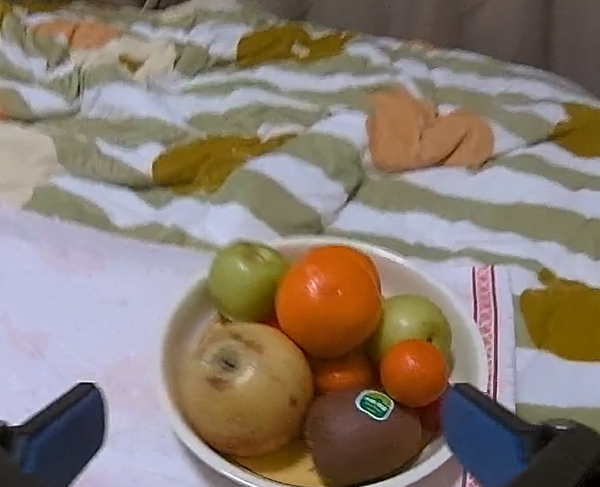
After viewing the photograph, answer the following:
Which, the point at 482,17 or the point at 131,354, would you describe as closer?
the point at 131,354

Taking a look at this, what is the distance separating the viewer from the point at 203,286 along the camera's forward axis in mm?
387

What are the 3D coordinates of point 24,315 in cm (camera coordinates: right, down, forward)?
(-19.9, 5.2, 39.7)

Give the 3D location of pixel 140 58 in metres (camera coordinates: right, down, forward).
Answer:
(-0.316, -0.371, 1.124)

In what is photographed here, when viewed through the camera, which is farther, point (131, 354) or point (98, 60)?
point (98, 60)

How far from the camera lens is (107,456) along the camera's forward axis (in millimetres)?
319

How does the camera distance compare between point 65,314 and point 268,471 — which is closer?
point 268,471

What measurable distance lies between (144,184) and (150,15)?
2.131 ft

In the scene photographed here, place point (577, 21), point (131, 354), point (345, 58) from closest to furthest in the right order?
1. point (131, 354)
2. point (345, 58)
3. point (577, 21)

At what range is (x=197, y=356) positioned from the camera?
308 millimetres

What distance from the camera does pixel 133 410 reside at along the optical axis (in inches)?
13.57

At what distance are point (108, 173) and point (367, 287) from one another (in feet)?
2.031

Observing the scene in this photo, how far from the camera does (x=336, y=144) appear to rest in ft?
2.796

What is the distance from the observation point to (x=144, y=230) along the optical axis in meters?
0.711

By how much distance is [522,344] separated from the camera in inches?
21.75

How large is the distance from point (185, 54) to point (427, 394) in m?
0.993

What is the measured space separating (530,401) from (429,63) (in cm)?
86.8

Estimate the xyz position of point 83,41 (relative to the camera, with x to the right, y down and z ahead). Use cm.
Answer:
(-44.0, -41.8, 111.8)

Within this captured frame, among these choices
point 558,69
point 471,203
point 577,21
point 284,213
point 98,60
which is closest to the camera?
point 284,213

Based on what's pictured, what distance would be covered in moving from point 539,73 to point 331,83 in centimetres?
50.5

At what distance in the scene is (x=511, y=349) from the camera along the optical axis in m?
0.388

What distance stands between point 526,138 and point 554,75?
41.2cm

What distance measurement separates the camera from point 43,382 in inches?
13.95
